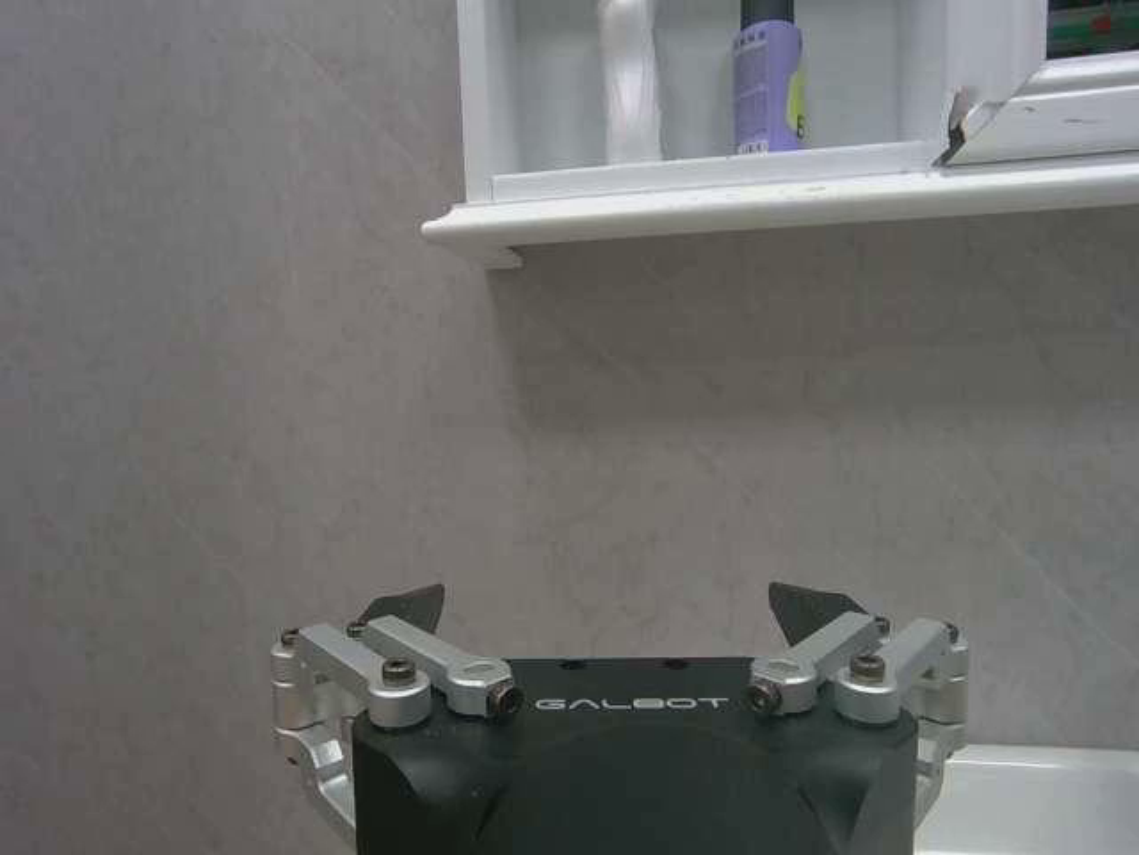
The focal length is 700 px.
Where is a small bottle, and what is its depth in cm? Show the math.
Pixel: (769, 43)
Opposite edges: (736, 76), (802, 75)
Size in the image = √((802 − 736)² + (76 − 75)²) = 66 px
True size ≈ 4.1 cm
Distance from the camera = focal length × true size ÷ size in the image = 700 × 4.1 ÷ 66 = 43.5 cm
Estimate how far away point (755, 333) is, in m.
0.510
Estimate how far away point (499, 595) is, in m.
0.564
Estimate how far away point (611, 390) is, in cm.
53.2
